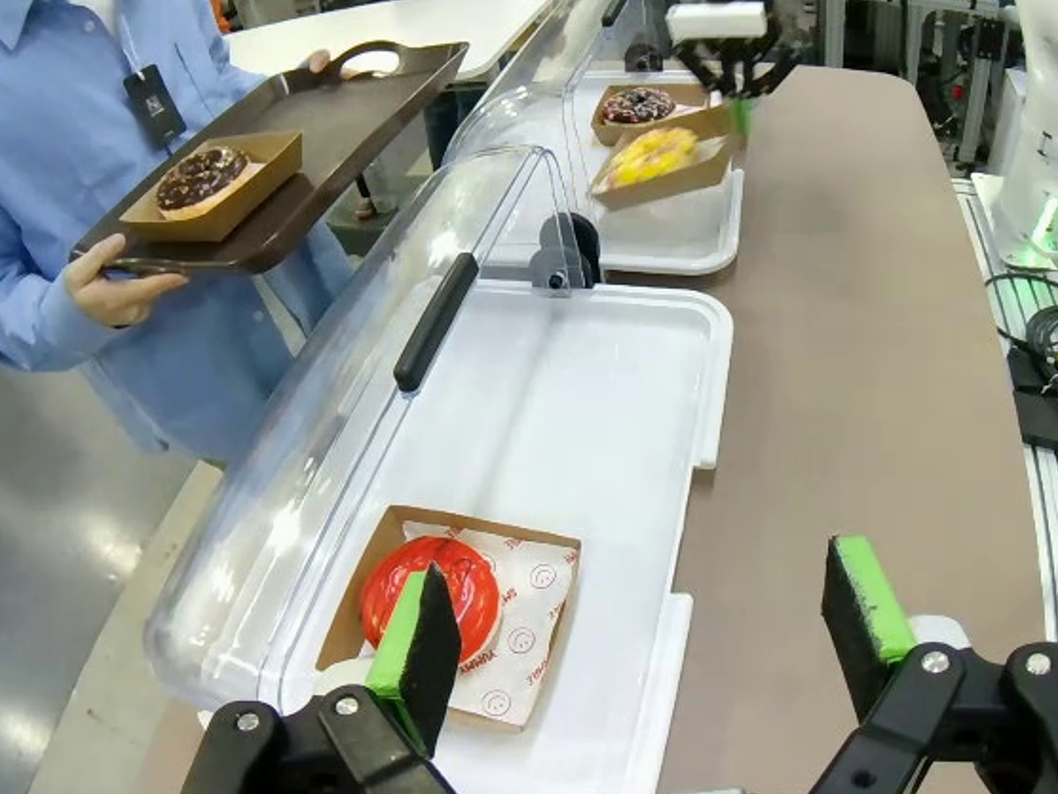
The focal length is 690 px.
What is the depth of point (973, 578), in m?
0.406
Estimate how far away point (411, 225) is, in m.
0.460
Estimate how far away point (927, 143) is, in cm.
77.7
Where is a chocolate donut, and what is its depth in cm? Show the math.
Pixel: (642, 103)
Edge pixels: (604, 105), (675, 105)
Apparent span = 675 − 604 = 71 px
Real span ≈ 8.9 cm
Depth = focal length × real span ÷ apparent span = 690 × 8.9 ÷ 71 = 86.5 cm
